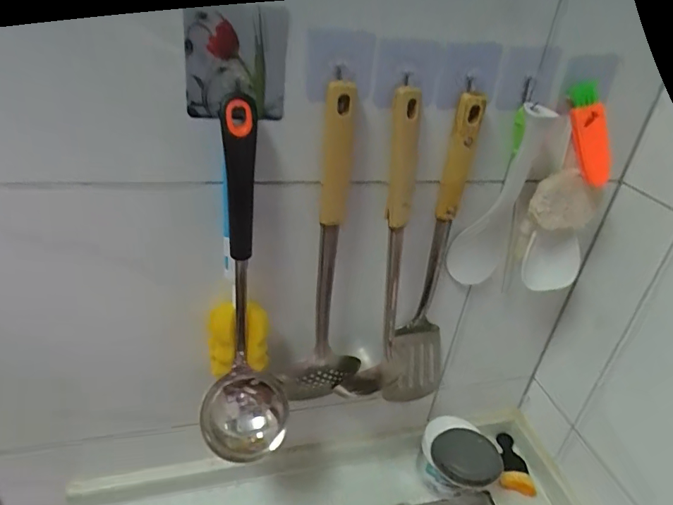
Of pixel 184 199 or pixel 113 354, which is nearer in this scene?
pixel 184 199

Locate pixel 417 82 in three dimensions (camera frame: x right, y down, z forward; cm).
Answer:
(6.9, -14.6, 42.1)

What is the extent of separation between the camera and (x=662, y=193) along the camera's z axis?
488 millimetres

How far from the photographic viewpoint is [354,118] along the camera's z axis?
0.416 m

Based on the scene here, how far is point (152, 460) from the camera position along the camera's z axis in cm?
57.3

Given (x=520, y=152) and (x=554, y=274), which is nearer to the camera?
(x=520, y=152)

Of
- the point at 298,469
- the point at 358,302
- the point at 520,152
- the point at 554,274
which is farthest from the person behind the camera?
the point at 298,469

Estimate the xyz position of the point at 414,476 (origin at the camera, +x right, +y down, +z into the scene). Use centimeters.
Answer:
(10.3, 29.6, 64.7)

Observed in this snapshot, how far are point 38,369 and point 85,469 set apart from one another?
0.141 metres

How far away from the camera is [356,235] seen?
520 mm

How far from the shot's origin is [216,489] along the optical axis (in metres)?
0.612

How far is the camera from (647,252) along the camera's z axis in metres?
0.513

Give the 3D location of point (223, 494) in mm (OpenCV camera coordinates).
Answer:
(-140, 302, 611)

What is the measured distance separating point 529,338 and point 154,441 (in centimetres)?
48.2

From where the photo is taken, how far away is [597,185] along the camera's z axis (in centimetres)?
47.9

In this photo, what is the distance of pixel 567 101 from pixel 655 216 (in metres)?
0.155

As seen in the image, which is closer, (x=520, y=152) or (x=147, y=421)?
(x=520, y=152)

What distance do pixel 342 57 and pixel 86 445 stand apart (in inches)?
19.05

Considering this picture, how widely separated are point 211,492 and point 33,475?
0.198 meters

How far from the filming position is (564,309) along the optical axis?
0.634 metres

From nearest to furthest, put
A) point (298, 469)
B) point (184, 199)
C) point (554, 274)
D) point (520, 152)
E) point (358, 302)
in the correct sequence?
point (184, 199) → point (520, 152) → point (554, 274) → point (358, 302) → point (298, 469)

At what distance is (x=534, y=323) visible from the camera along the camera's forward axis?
2.078ft

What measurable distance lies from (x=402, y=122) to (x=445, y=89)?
0.058m
